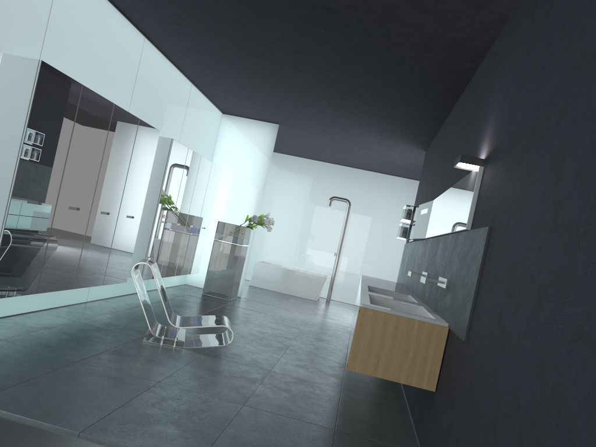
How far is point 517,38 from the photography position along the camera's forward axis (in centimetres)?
401

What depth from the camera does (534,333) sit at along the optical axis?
7.52 ft

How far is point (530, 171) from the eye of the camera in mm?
2887

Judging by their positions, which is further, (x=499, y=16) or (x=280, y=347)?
(x=280, y=347)

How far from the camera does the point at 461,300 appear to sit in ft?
12.7

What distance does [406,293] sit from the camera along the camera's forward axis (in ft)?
23.2

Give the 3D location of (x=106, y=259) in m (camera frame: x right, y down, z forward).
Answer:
(-2.46, 0.32, 6.63)

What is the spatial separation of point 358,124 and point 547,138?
6969 millimetres

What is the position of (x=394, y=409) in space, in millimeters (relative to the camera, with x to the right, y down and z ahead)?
(992, 1788, 5282)

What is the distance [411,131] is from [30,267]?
6.58 meters

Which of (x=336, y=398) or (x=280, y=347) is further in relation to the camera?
(x=280, y=347)

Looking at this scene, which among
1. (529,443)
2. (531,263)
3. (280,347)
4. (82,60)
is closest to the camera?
(529,443)

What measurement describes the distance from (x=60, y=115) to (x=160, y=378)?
273 cm

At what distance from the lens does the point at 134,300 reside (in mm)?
8095

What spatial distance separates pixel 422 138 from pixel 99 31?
5.78m

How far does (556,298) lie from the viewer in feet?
6.96

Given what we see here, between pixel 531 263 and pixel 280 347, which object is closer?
pixel 531 263

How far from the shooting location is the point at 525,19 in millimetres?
3888

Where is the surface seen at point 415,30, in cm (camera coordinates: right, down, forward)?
(118, -205, 517)

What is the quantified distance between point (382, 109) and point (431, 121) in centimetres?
81

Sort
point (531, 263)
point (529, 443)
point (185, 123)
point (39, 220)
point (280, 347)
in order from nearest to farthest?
point (529, 443), point (531, 263), point (39, 220), point (280, 347), point (185, 123)

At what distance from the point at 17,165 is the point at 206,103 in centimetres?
578

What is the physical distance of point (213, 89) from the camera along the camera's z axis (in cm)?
932
